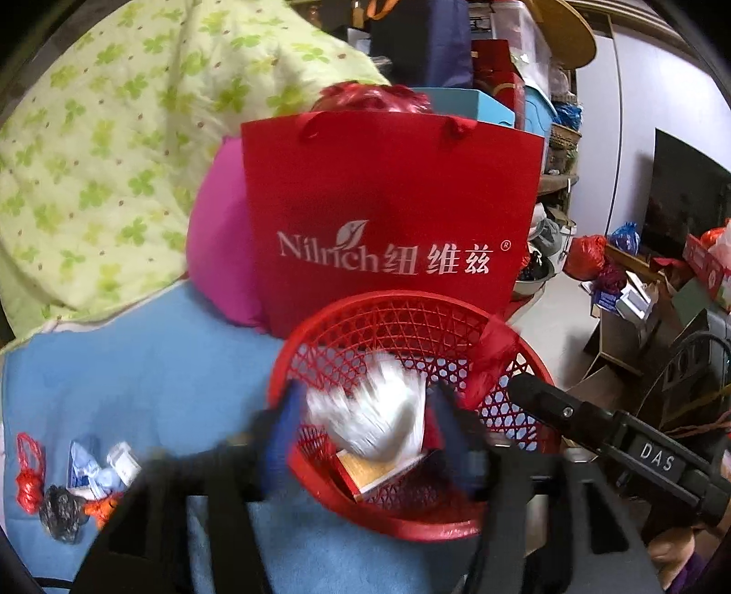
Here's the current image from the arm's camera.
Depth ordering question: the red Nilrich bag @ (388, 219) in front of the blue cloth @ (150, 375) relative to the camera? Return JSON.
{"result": true}
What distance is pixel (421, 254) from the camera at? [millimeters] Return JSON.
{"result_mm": 289}
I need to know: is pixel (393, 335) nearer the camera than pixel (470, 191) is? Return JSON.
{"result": false}
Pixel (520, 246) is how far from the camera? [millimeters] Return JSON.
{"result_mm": 290}
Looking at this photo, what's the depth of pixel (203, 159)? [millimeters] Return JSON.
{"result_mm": 619}
